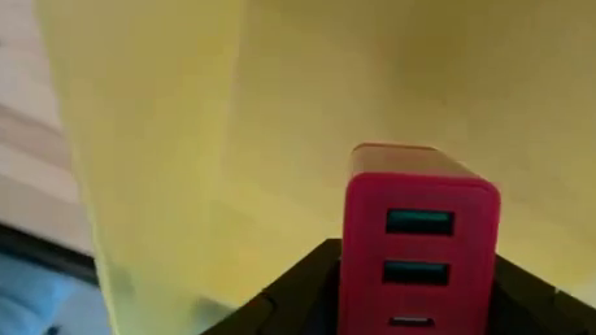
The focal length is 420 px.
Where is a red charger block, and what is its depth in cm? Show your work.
Location: (412, 277)
Opposite edges: (340, 272), (491, 283)
Size in pixels = √((491 - 340)² + (283 - 272)²) = 151 px
True size ≈ 2.8 cm
Depth = focal length · true size / size in pixels = 420 · 2.8 / 151 = 7.8 cm
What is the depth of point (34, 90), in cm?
15.1
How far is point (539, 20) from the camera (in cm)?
11.3
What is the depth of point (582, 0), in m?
0.11
